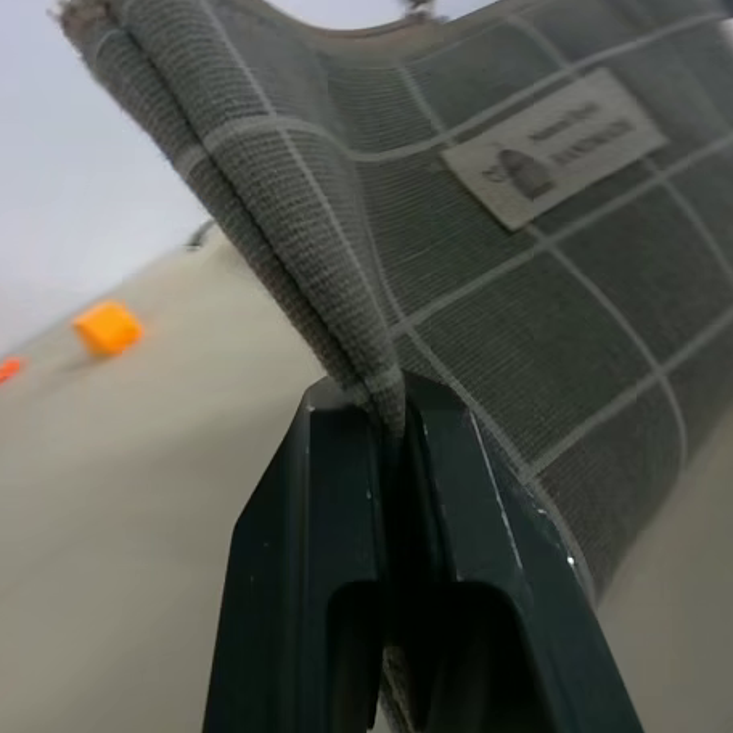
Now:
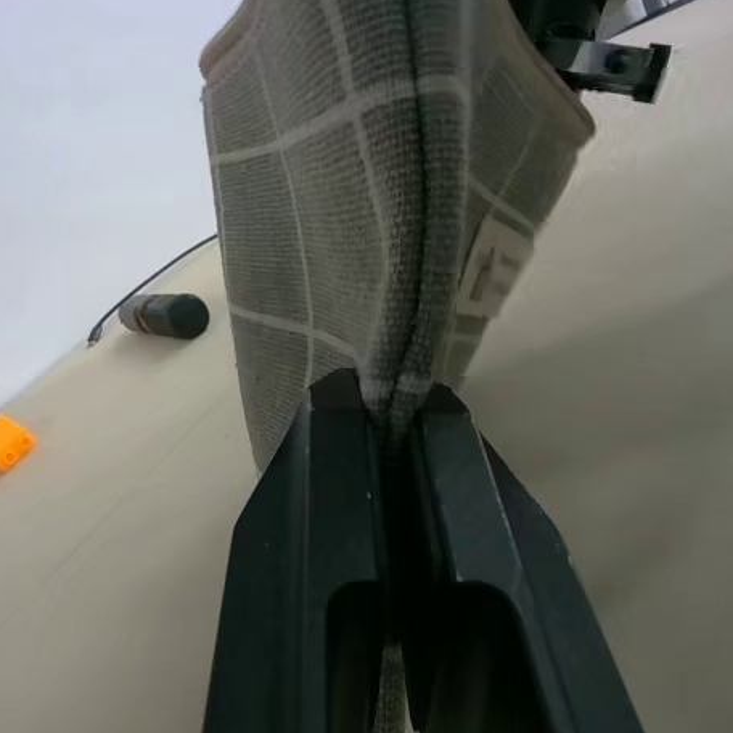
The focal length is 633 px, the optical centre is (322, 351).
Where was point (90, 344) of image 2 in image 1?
[193, 249]
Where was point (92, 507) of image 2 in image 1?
[211, 398]
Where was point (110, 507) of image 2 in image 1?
[231, 401]
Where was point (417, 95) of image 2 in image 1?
moved
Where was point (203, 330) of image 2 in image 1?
hidden
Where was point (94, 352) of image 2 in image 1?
[196, 257]
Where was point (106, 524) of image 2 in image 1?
[230, 416]
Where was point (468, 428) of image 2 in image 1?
on the gripper
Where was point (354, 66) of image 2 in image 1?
moved
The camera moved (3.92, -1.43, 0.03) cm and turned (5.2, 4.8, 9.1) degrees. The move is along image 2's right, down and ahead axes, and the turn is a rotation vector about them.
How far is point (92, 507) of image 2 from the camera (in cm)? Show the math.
In image 1: (211, 398)
Lens distortion: small
With the camera's turn undone = (211, 398) rotated by (-5.2, -4.8, -9.1) degrees = (168, 479)
Parallax in x = 168 - 92 = 76 px
Pixels from centre = 168 - 322 = -154 px
Depth = (focal length * move right - pixels from centre * move ahead) / parallax = (633 * 3.92 - (-154) * 0.03) / 76 = (2481.36 - (-4.62)) / 76 = 2485.98 / 76 = 32.7 cm
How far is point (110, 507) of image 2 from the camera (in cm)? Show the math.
In image 1: (231, 401)
Lens distortion: small
With the camera's turn undone = (231, 401) rotated by (-5.2, -4.8, -9.1) degrees = (189, 479)
Parallax in x = 189 - 110 = 79 px
Pixels from centre = 189 - 322 = -133 px
Depth = (focal length * move right - pixels from centre * move ahead) / parallax = (633 * 3.92 - (-133) * 0.03) / 79 = (2481.36 - (-3.99)) / 79 = 2485.35 / 79 = 31.5 cm
